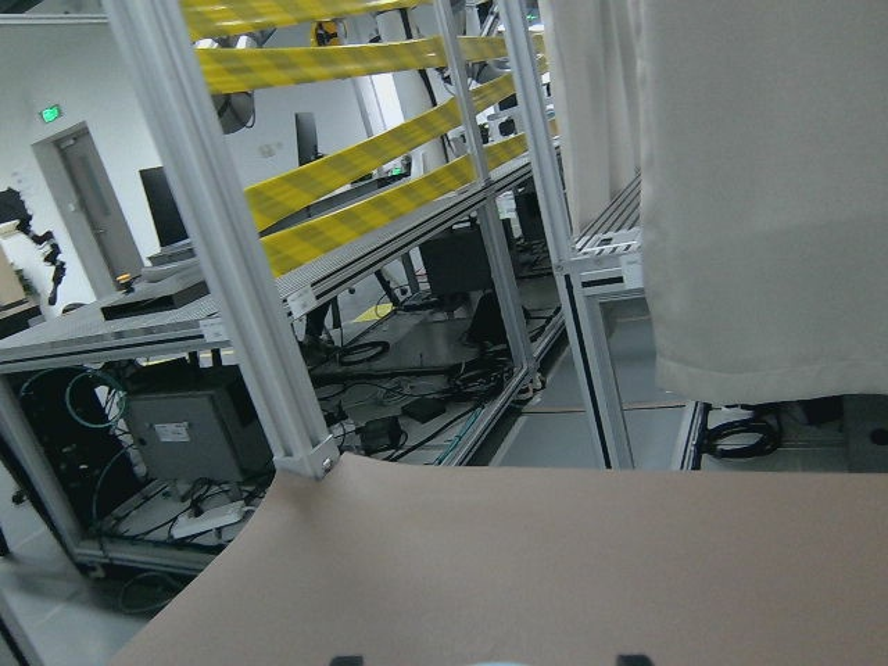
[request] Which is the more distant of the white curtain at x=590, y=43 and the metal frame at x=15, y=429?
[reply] I think the metal frame.
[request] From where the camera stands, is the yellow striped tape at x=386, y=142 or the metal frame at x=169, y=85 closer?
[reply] The metal frame is nearer the lens.
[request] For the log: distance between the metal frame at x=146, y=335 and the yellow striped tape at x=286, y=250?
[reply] Just about 38.7 cm.
